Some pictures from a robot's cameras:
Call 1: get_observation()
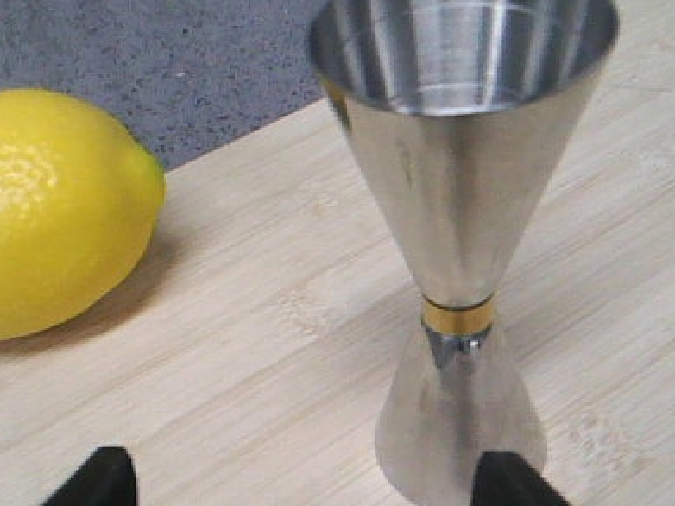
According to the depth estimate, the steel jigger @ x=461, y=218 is 14 cm from the camera.
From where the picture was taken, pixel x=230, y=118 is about 36 cm away.
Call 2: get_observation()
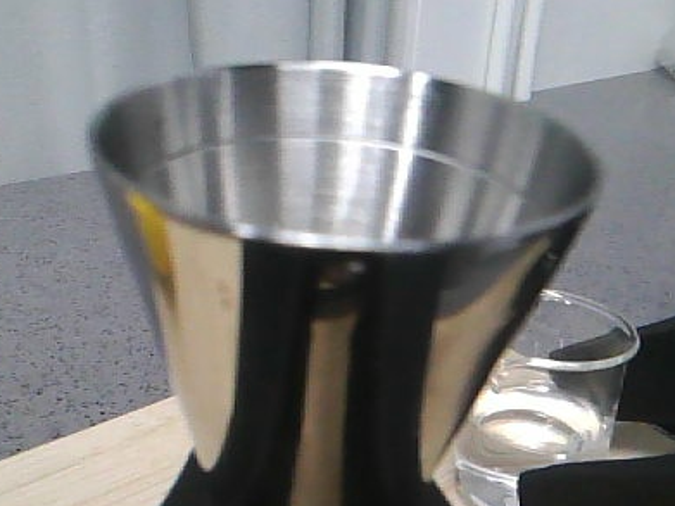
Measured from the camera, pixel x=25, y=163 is 62 cm away.
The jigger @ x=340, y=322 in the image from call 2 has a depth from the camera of 6 cm.
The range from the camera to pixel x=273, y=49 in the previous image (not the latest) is 39 cm.
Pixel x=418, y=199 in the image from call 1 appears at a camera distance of 14 cm.
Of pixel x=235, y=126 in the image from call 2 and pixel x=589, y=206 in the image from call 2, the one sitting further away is pixel x=235, y=126 in the image from call 2.
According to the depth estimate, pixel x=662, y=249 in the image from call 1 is 25 cm from the camera.
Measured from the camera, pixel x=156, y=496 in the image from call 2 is 27 cm away.
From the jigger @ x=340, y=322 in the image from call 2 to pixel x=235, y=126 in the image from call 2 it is 5 cm.
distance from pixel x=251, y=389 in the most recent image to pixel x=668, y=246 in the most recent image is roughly 52 cm
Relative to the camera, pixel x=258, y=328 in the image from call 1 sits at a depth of 24 cm.
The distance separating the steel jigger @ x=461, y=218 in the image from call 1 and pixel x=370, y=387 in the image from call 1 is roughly 10 cm.
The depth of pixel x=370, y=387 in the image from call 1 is 23 cm.
